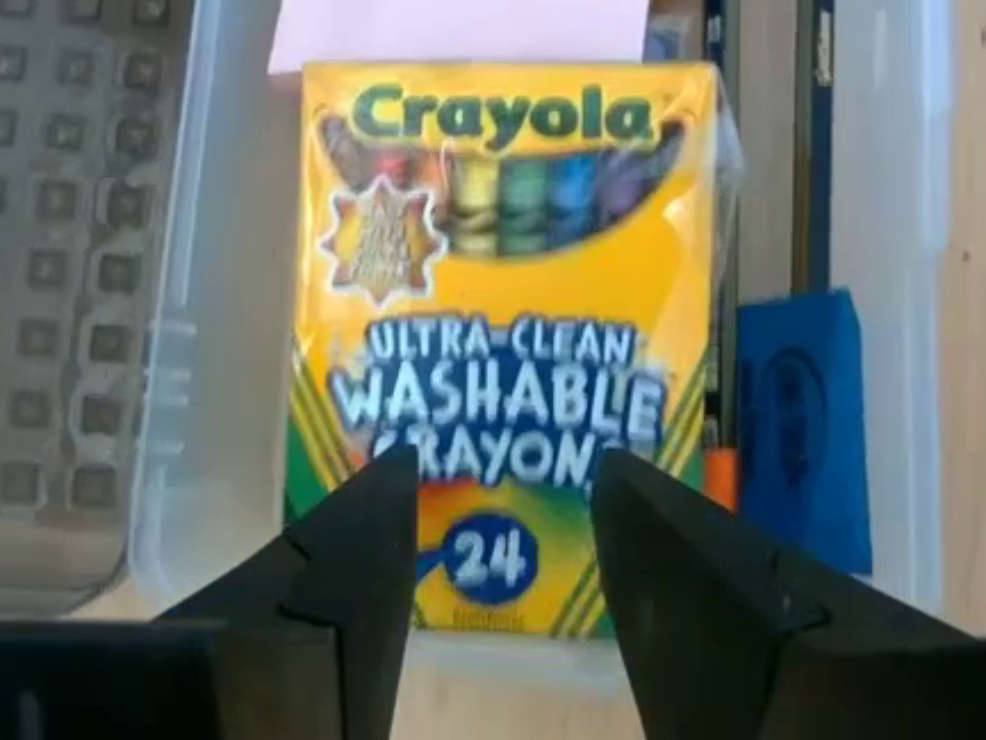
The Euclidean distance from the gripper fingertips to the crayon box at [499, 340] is 26 mm.
